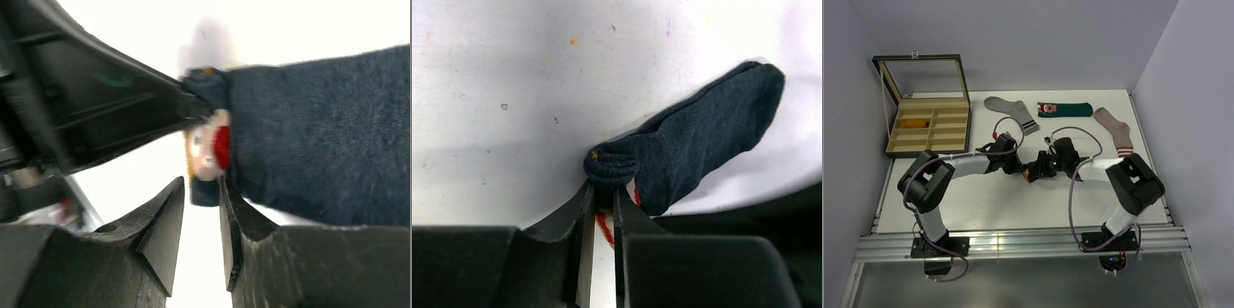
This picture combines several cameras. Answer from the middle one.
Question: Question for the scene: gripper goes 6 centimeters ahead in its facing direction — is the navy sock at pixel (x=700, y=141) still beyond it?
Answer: No.

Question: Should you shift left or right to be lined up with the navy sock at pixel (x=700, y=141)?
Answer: Right.

